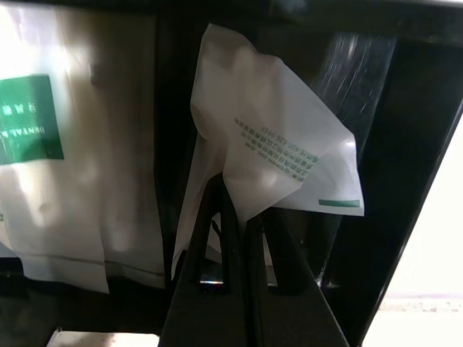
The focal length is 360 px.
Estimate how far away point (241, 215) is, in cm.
11.2
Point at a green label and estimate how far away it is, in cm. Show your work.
Position in the image: (9, 103)
Endpoints: (7, 79), (15, 162)
Size in pixels = √((15 - 7)² + (162 - 79)²) = 83 px
Actual size ≈ 2.7 cm
Distance = focal length · actual size / size in pixels = 360 · 2.7 / 83 = 11.7 cm
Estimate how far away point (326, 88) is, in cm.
12.7
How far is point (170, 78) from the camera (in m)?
0.119
